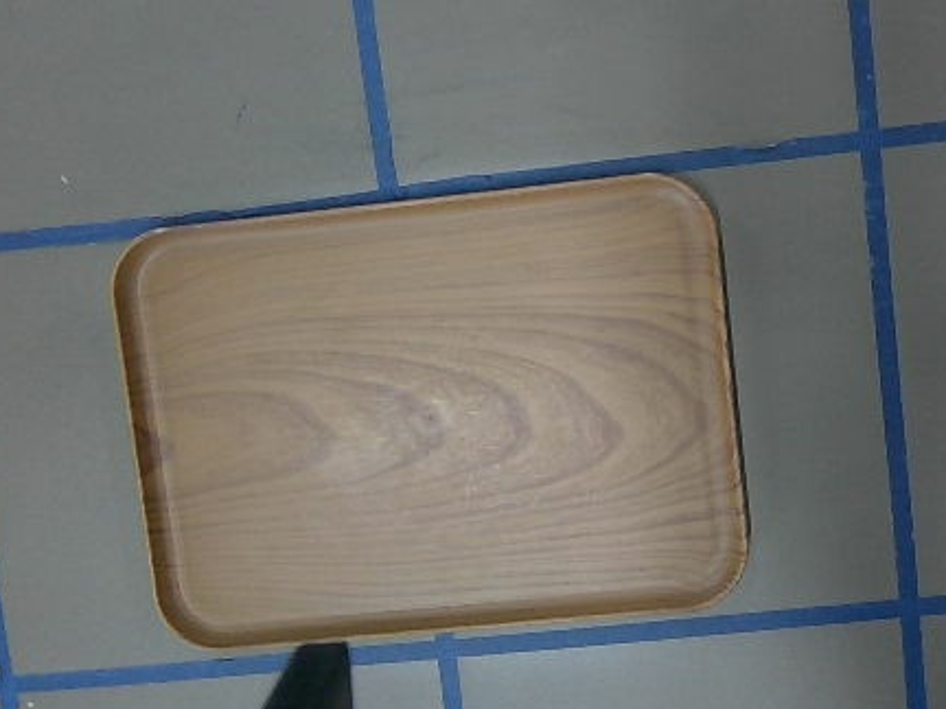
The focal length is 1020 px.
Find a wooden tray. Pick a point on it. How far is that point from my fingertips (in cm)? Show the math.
Where the fingertips would meet: at (654, 665), depth ≈ 16.0 cm
Wooden tray: at (434, 412), depth ≈ 52.6 cm
Ahead = object depth − fingertip depth = 52.6 − 16.0 = 36.6 cm
Right of the fingertips ≈ -8.5 cm
Down from the fingertips ≈ 0.0 cm
Total distance = √(ahead² + right² + down²) = √(36.6² + (-8.5)² + 0.0²) = 37.6 cm
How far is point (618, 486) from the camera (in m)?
0.524
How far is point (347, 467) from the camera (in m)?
0.531
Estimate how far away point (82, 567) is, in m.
0.544
